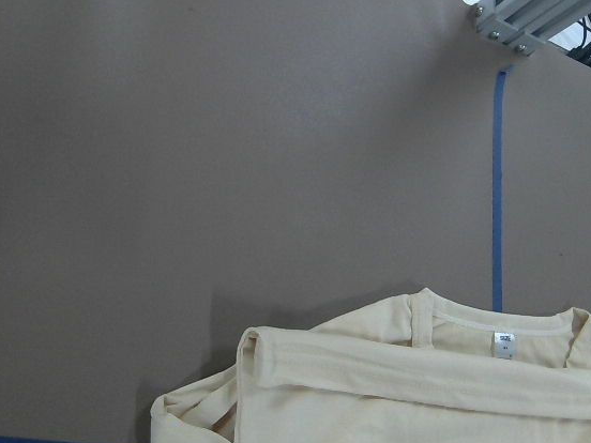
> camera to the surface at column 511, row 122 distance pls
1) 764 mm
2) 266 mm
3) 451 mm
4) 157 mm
3)
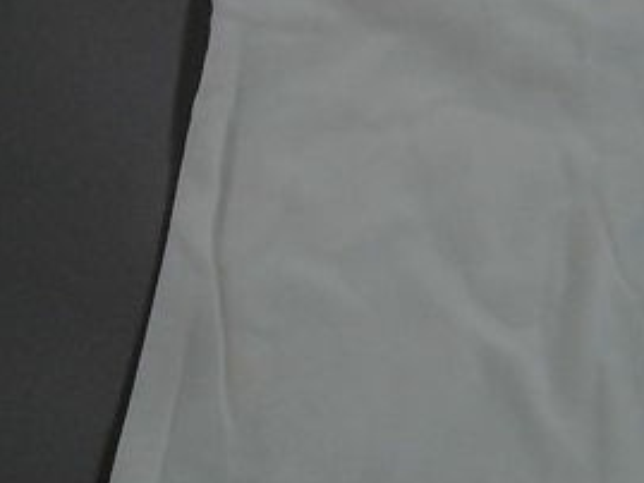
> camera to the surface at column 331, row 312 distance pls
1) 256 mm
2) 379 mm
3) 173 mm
1)
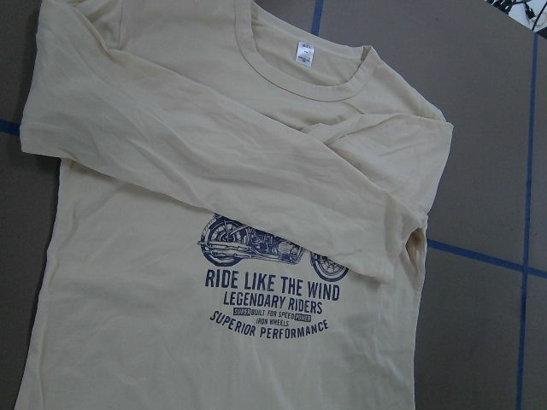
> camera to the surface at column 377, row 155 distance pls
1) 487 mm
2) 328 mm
1)
